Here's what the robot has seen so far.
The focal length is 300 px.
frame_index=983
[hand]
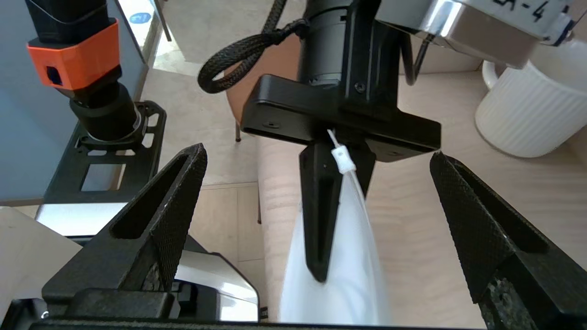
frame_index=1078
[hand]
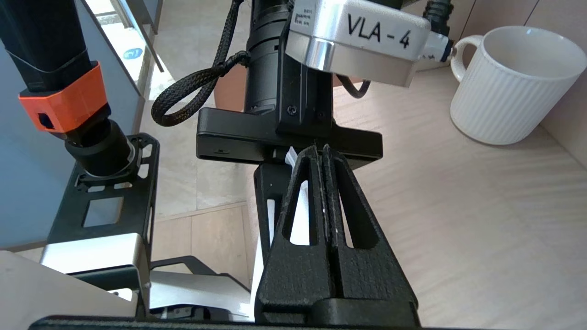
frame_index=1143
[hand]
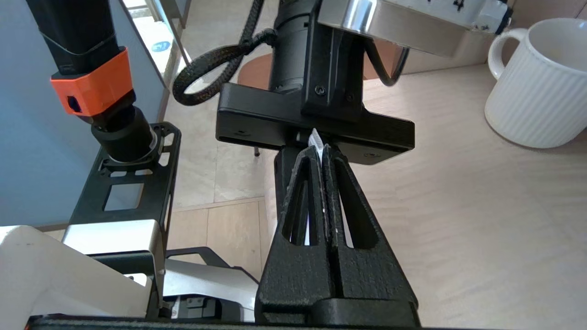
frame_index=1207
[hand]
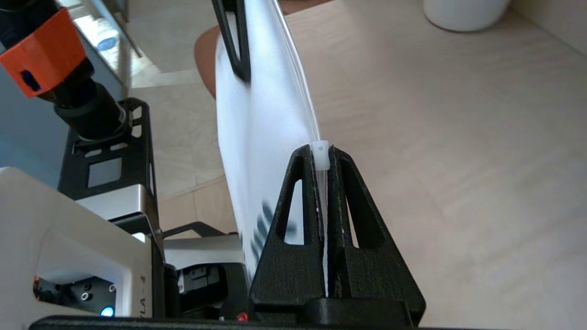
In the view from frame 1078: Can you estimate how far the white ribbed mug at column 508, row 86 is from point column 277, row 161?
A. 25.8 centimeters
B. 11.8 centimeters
A. 25.8 centimeters
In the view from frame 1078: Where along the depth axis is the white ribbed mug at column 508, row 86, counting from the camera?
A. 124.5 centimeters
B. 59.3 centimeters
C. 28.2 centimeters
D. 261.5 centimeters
C. 28.2 centimeters
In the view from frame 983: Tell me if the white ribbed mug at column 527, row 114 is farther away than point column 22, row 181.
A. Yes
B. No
B. No
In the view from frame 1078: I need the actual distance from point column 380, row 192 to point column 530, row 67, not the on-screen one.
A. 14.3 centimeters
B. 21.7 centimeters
B. 21.7 centimeters
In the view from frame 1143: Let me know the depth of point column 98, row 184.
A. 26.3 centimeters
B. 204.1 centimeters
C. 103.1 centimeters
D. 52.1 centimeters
D. 52.1 centimeters
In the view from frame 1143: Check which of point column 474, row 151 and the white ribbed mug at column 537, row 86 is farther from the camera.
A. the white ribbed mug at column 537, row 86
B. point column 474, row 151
B. point column 474, row 151
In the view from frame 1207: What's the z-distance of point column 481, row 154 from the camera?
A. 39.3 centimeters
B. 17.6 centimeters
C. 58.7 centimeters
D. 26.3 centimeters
D. 26.3 centimeters
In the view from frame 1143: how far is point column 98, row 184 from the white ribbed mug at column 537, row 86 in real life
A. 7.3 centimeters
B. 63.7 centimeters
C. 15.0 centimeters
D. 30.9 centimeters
B. 63.7 centimeters
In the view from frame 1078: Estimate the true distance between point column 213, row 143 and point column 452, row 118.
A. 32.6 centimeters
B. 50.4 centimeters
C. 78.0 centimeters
A. 32.6 centimeters
